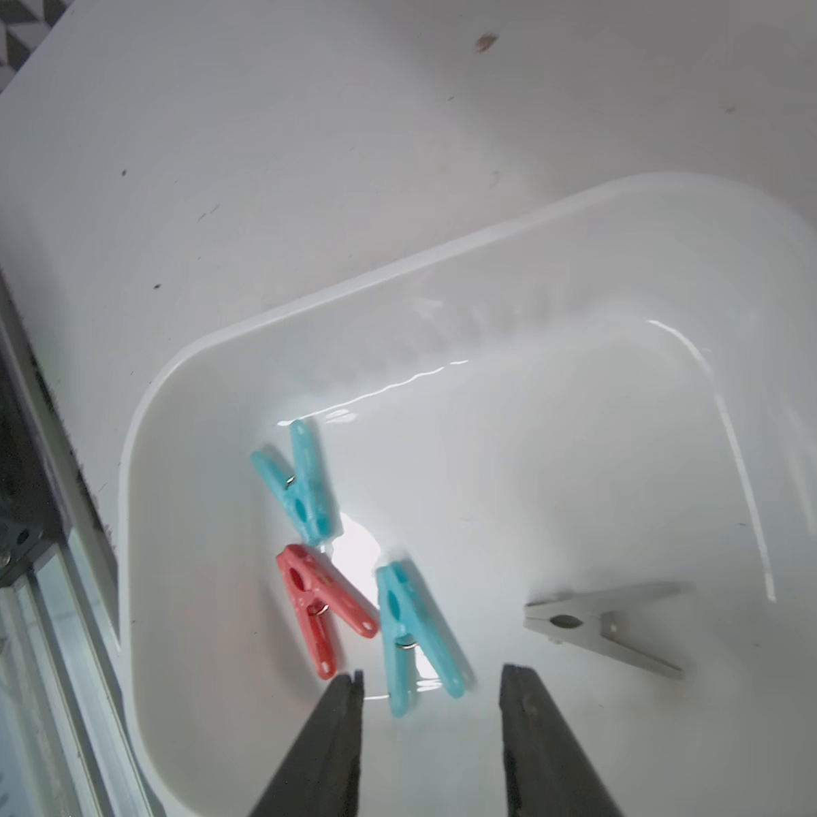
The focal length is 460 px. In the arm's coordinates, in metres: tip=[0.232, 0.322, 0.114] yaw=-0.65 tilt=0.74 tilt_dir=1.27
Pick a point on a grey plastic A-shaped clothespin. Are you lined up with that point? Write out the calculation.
Grey plastic A-shaped clothespin: at (581, 619)
Where the gripper would land if lowered vertically: (475, 610)
Offset right in the image ≈ 0.041 m
Offset up in the image ≈ -0.001 m
Image right, in the arm's axes = (cos(yaw), sin(yaw)) = (cos(-0.65), sin(-0.65)) = (0.796, -0.605)
Image up, in the arm's axes = (-sin(yaw), cos(yaw)) = (0.605, 0.796)
Move = offset right × image right + offset up × image up = 0.041 × (0.796, -0.605) + (-0.001) × (0.605, 0.796) = (0.032, -0.026) m
Target = tip + move = (0.232, 0.322) + (0.032, -0.026) = (0.264, 0.296) m
Distance to move = √(0.032² + (-0.026)²) = 0.041 m
Lined up (within 0.02 m)? 0.041 ≥ 0.02, so no
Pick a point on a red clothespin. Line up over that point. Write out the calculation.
Red clothespin: at (317, 594)
Where the gripper would land if lowered vertically: (475, 610)
Offset right in the image ≈ -0.068 m
Offset up in the image ≈ 0.004 m
Image right, in the arm's axes = (cos(yaw), sin(yaw)) = (cos(-0.65), sin(-0.65)) = (0.796, -0.605)
Image up, in the arm's axes = (-sin(yaw), cos(yaw)) = (0.605, 0.796)
Move = offset right × image right + offset up × image up = -0.068 × (0.796, -0.605) + 0.004 × (0.605, 0.796) = (-0.052, 0.044) m
Target = tip + move = (0.232, 0.322) + (-0.052, 0.044) = (0.180, 0.366) m
Distance to move = √((-0.052)² + 0.044²) = 0.068 m
Lined up to begin with (within 0.02 m)? 0.068 ≥ 0.02, so no
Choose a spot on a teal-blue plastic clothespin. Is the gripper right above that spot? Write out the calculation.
Teal-blue plastic clothespin: at (299, 489)
Where the gripper would land if lowered vertically: (475, 610)
Offset right in the image ≈ -0.079 m
Offset up in the image ≈ 0.046 m
Image right, in the arm's axes = (cos(yaw), sin(yaw)) = (cos(-0.65), sin(-0.65)) = (0.796, -0.605)
Image up, in the arm's axes = (-sin(yaw), cos(yaw)) = (0.605, 0.796)
Move = offset right × image right + offset up × image up = -0.079 × (0.796, -0.605) + 0.046 × (0.605, 0.796) = (-0.035, 0.084) m
Target = tip + move = (0.232, 0.322) + (-0.035, 0.084) = (0.197, 0.406) m
Distance to move = √((-0.035)² + 0.084²) = 0.091 m
Lined up (within 0.02 m)? 0.091 ≥ 0.02, so no
